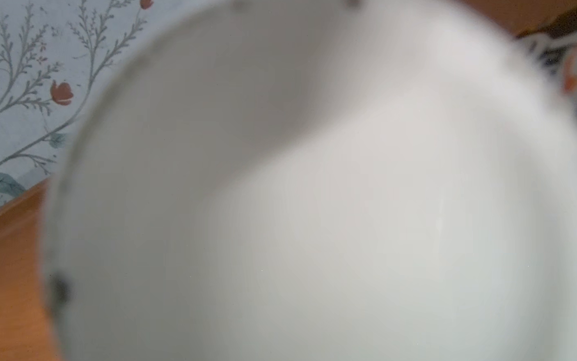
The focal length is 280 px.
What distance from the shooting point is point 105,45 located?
125 mm

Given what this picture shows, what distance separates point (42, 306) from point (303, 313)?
166 millimetres

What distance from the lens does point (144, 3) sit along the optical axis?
12.1 cm

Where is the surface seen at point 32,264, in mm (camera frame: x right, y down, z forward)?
(-131, 40, 140)

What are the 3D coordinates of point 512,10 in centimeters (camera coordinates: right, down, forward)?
(9.1, -6.5, 11.2)

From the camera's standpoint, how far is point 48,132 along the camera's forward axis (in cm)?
13.2

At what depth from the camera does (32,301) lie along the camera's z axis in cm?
14.3

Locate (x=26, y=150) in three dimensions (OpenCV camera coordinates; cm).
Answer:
(-13.1, -1.4, 13.4)

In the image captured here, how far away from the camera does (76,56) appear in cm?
12.6

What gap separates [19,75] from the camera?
0.422ft

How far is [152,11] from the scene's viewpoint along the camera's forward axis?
0.122 metres

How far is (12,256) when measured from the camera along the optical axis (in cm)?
13.9

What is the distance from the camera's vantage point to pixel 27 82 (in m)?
0.129
